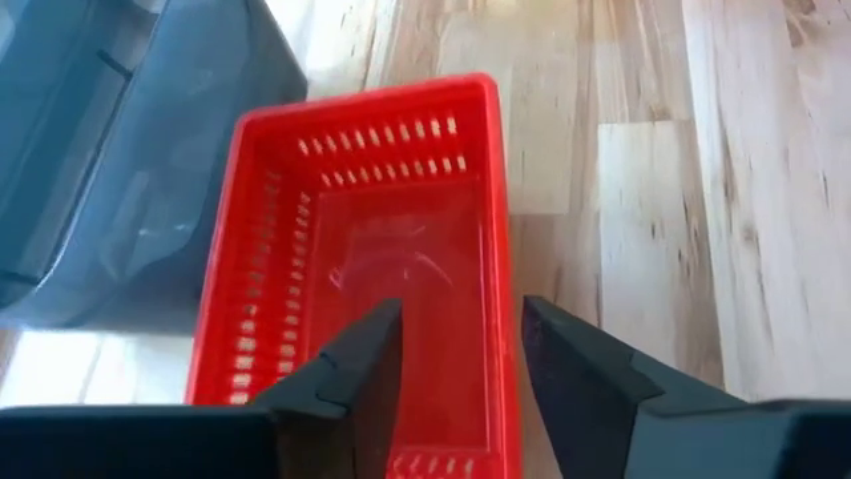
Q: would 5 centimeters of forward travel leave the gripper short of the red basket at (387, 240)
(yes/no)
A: yes
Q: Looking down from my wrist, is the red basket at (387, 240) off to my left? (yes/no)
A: yes
